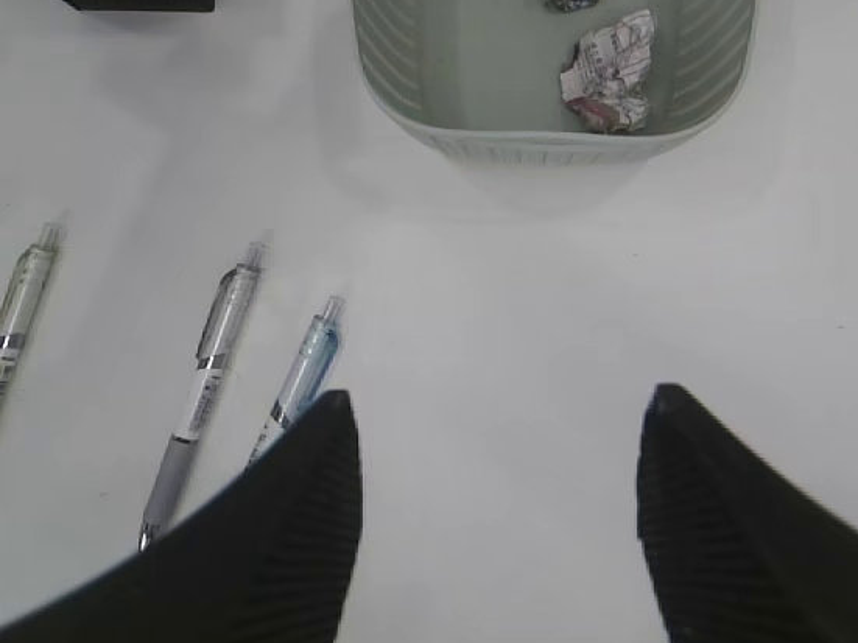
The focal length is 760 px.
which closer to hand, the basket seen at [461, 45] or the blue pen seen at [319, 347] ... blue pen
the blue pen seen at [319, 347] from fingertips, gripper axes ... 3.1 inches to the left, then 4.6 inches down, then 8.3 inches forward
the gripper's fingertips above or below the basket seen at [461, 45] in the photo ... below
